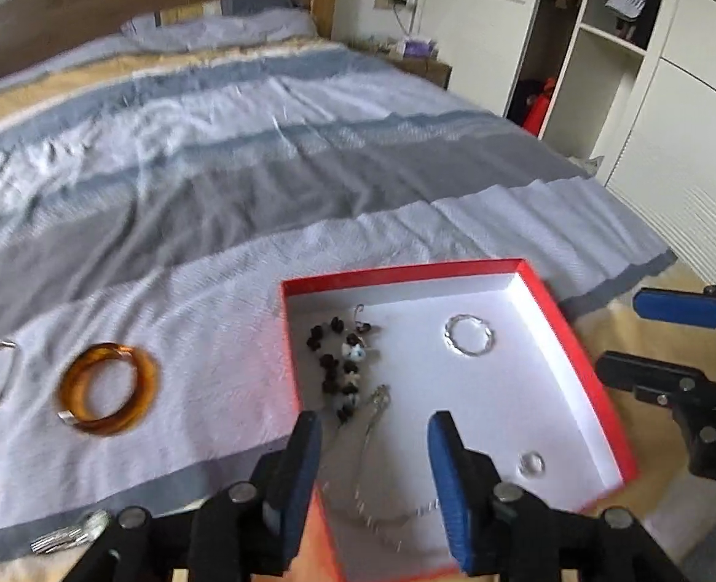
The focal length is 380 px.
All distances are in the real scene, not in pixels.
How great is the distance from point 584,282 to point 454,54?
1636 mm

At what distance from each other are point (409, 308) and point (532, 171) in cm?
35.7

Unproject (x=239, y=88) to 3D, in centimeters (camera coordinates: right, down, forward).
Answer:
(-25.2, -43.1, 69.4)

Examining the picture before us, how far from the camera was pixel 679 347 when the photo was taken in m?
0.289

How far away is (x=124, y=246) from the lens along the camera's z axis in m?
0.323

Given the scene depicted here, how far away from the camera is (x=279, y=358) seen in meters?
0.259

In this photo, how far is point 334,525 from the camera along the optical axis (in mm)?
186

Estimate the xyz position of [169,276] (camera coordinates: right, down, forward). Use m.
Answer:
(-0.165, -0.015, 0.301)

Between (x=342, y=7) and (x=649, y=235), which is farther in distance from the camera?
(x=342, y=7)

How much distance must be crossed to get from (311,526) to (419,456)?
0.081 meters

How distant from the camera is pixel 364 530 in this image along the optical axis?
0.186 m

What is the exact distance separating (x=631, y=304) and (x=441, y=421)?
343 millimetres

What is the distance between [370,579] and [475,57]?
1818 millimetres

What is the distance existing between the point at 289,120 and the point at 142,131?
0.261 m

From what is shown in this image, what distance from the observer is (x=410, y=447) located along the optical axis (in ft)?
0.732

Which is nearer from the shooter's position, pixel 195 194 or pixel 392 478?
pixel 392 478

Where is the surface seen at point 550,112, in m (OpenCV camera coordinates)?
(0.755, -0.735, 1.254)

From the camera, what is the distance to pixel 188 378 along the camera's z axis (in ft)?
0.786

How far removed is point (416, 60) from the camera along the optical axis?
1511mm

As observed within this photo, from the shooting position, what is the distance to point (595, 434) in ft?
0.726

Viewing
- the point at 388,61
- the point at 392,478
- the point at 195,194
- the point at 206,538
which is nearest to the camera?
the point at 206,538

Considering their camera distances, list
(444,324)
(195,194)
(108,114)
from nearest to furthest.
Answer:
(444,324) → (195,194) → (108,114)

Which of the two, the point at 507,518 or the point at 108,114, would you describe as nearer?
the point at 507,518
